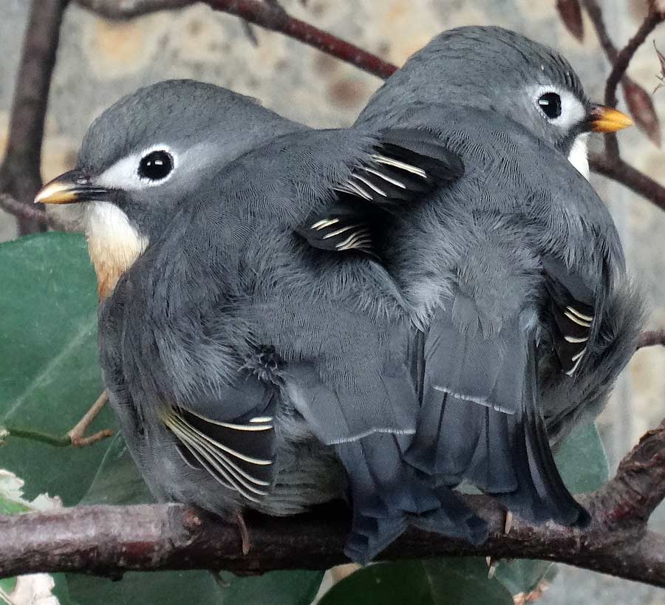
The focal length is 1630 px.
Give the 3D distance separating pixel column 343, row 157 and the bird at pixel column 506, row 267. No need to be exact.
41mm

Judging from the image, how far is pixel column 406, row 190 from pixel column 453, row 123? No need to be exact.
45mm

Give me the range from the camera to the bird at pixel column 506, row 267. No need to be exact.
308mm

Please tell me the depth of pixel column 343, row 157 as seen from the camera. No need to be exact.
323mm

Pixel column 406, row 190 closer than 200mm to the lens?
No

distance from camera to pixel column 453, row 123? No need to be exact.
349mm

